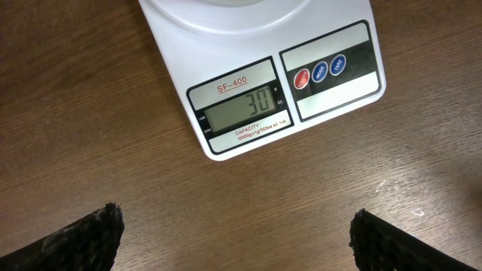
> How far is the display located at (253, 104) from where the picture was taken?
186 mm.
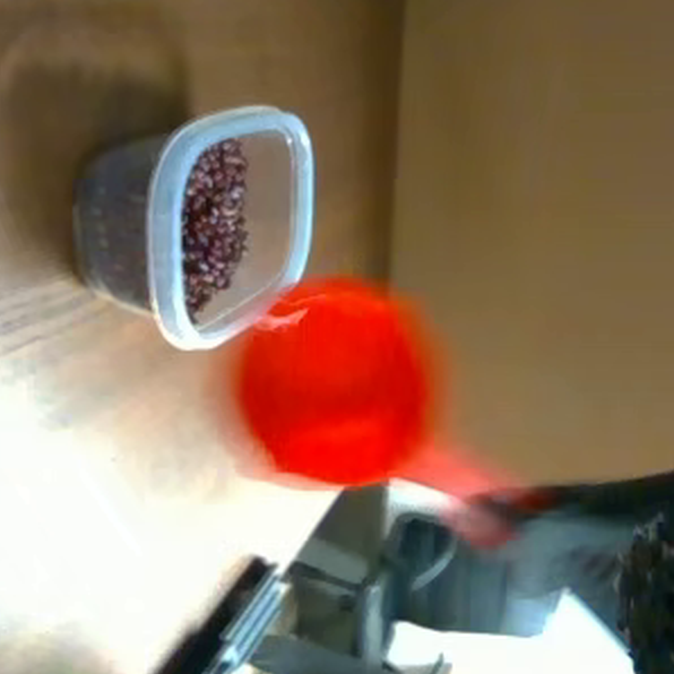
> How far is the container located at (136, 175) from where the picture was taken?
358 mm.
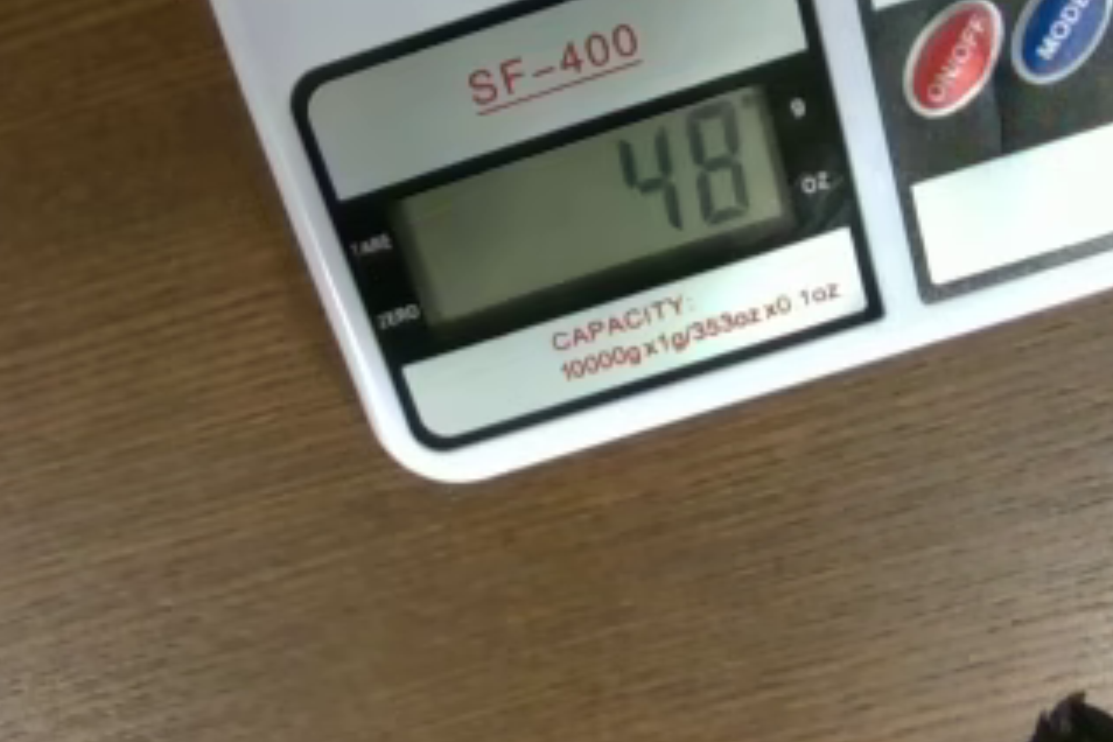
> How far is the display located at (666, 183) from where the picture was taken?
153 mm.
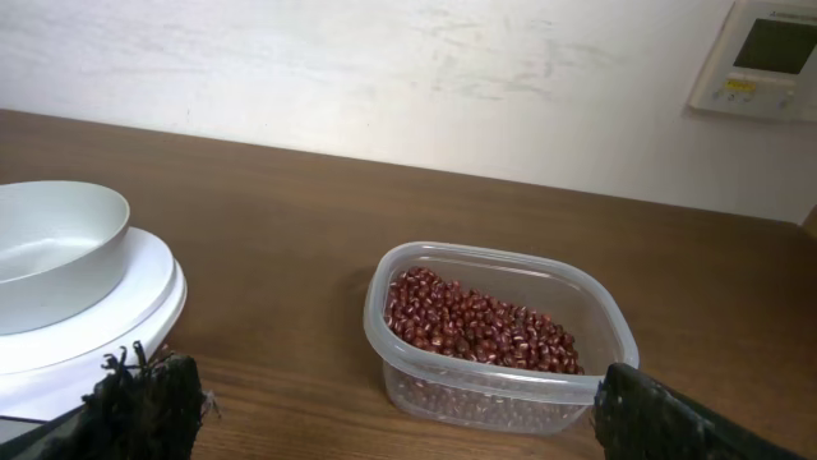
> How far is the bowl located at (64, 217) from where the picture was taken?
302 mm.
